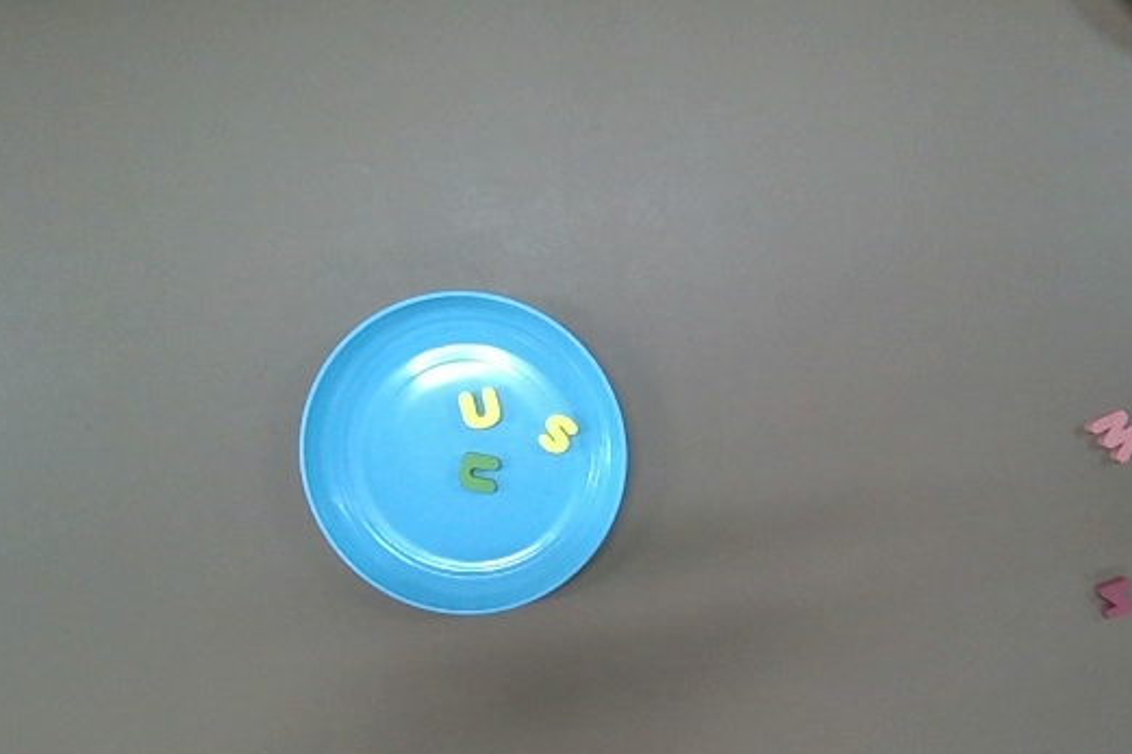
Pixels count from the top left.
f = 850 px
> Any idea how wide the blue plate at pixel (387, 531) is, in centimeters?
approx. 19.8 cm
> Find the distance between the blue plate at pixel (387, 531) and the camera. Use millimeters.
approx. 531 mm
